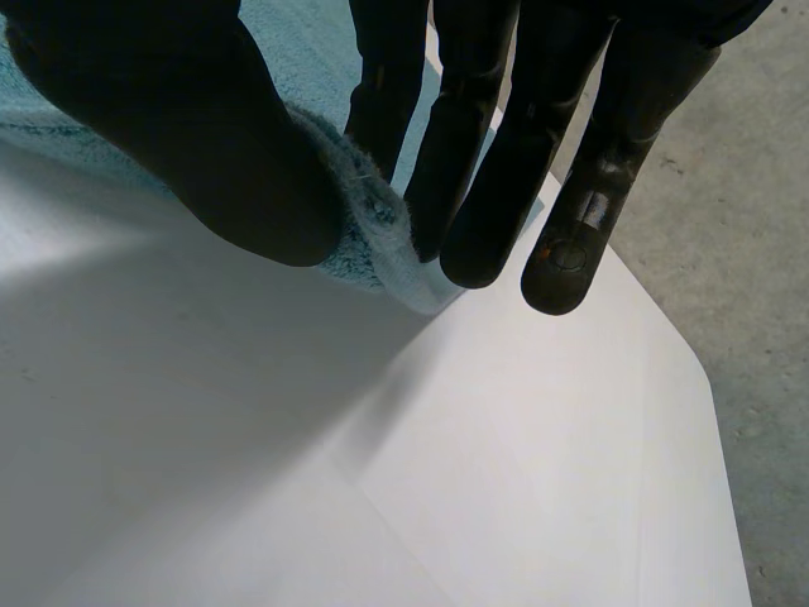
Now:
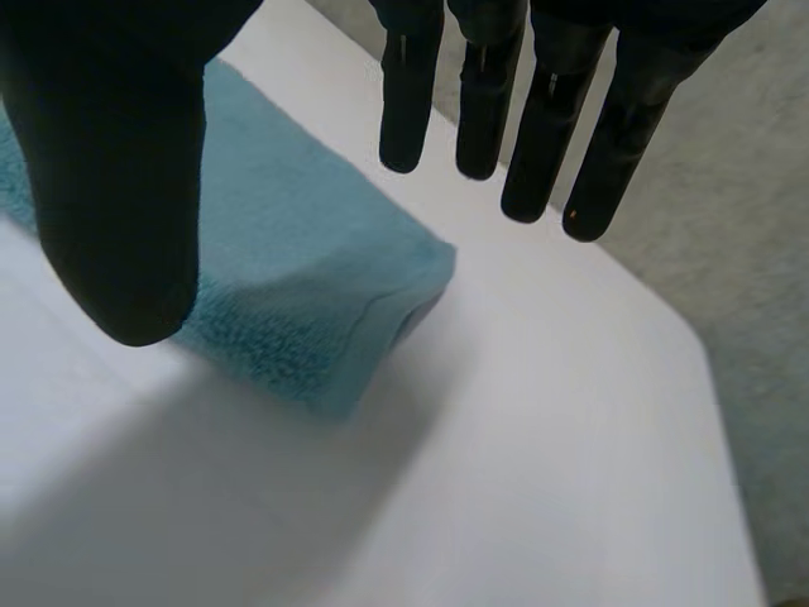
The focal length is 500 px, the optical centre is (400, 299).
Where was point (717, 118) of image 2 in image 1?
[803, 131]
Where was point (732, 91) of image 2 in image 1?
out of view
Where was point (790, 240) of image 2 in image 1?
out of view
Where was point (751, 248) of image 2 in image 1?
out of view
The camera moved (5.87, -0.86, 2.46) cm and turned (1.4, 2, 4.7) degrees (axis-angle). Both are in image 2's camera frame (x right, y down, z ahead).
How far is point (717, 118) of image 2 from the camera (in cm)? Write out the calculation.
Match in image 1: (803, 131)
Lens distortion: small
With the camera's turn undone = (803, 131) rotated by (-1.4, -2, -4.7) degrees = (758, 118)
Disparity in x = 758 - 717 = 41 px
Pixels from centre = 758 - 400 = 358 px
Depth = (focal length * move right - pixels from centre * move ahead) / disparity = (500 * 5.87 - 358 * 2.46) / 41 = (2935 - 880.68) / 41 = 2054.32 / 41 = 50.1 cm
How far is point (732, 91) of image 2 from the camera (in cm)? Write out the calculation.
Match in image 1: out of view, so can't triangulate
Estimated depth ~ 48.2 cm
